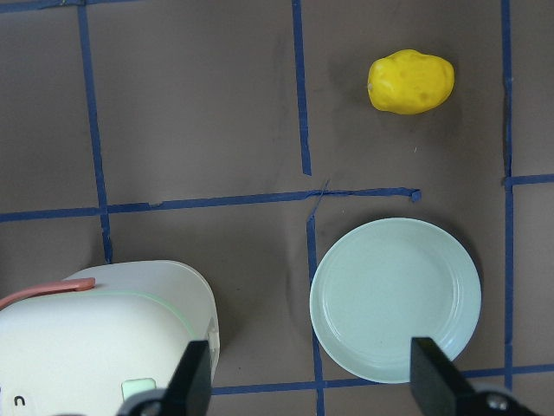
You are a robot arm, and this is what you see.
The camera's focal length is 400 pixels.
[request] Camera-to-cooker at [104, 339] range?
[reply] 30.6 cm
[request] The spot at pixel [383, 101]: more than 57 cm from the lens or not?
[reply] no
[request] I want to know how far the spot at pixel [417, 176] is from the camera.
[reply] 47.0 cm
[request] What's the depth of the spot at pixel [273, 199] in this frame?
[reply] 47.3 cm
